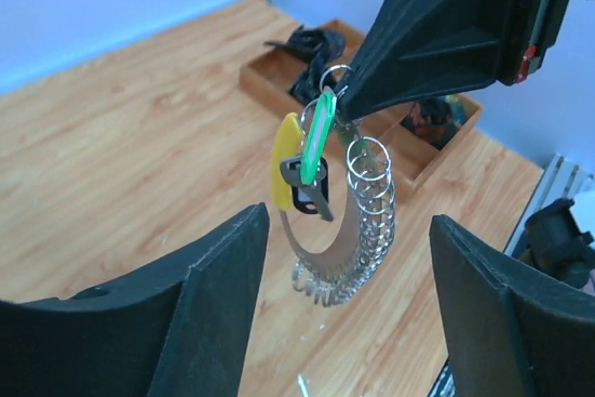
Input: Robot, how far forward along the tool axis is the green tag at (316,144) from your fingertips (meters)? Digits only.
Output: 0.056
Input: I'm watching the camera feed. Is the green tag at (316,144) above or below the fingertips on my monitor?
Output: above
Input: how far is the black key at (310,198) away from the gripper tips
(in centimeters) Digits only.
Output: 7.3
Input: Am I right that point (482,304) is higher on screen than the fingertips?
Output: no
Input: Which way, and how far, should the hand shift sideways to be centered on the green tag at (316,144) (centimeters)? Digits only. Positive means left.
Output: 1.5
